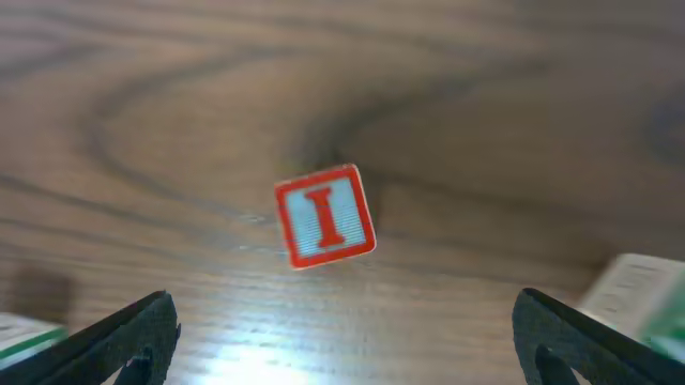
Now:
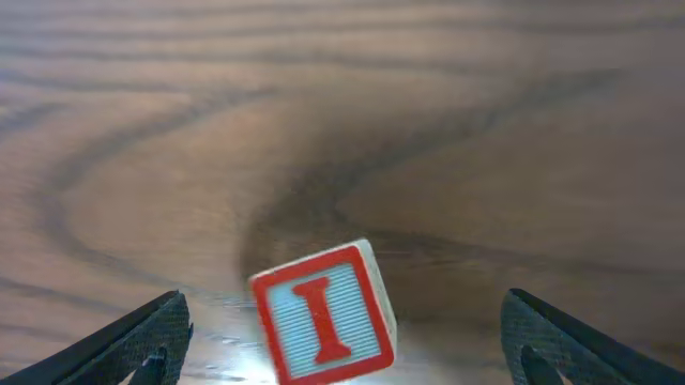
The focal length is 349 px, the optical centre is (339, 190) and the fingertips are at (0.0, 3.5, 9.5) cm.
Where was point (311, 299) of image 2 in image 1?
[318, 203]
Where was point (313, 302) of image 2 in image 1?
[319, 204]
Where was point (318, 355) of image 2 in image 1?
[320, 242]
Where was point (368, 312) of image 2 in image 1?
[358, 213]
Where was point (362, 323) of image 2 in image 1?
[354, 221]
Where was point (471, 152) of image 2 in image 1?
[445, 110]
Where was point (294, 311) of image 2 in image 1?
[305, 211]
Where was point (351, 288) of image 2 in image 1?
[348, 196]
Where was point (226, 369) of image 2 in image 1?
[245, 270]
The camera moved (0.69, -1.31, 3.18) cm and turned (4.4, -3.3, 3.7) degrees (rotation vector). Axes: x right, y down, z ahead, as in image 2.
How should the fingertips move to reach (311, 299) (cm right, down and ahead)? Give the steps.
In image 1: (318, 203)
Lens distortion: small
Without the rotation = (318, 203) rotated by (-4.4, 3.3, -3.7) degrees = (340, 231)
Parallax in y = 231 - 299 = -68 px
Pixels from centre = 231 - 190 = 41 px
Depth = (focal length * move down - pixels from centre * move ahead) / parallax = (349 * (-1.31) - 41 * 3.18) / (-68) = (-457.19 - 130.38) / (-68) = -587.57 / (-68) = 8.6 cm
Right of the camera = (x - centre x) * depth / focal length = (311 - 339) * 8.6 / 349 = -0.7 cm
Down from the camera = (y - centre y) * depth / focal length = (299 - 190) * 8.6 / 349 = 2.7 cm
From the fingertips = (right, down, depth) - fingertips = (-0.7, 2.7, 8.6) - (0.0, 3.5, 9.5) = (-0.7, -0.8, -0.9) cm
Between the fingers? maybe
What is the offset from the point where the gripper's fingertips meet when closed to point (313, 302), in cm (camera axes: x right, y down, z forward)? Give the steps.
In image 1: (319, 204)
Lens distortion: small
Without the rotation = (319, 204) rotated by (-4.4, 3.3, -3.7) degrees = (341, 232)
Parallax in y = 232 - 302 = -70 px
Pixels from centre = 232 - 190 = 42 px
Depth = (focal length * move down - pixels from centre * move ahead) / parallax = (349 * (-1.31) - 42 * 3.18) / (-70) = (-457.19 - 133.56) / (-70) = -590.75 / (-70) = 8.4 cm
Right of the camera = (x - centre x) * depth / focal length = (313 - 339) * 8.4 / 349 = -0.6 cm
Down from the camera = (y - centre y) * depth / focal length = (302 - 190) * 8.4 / 349 = 2.7 cm
From the fingertips = (right, down, depth) - fingertips = (-0.6, 2.7, 8.4) - (0.0, 3.5, 9.5) = (-0.6, -0.8, -1.1) cm
Between the fingers? maybe
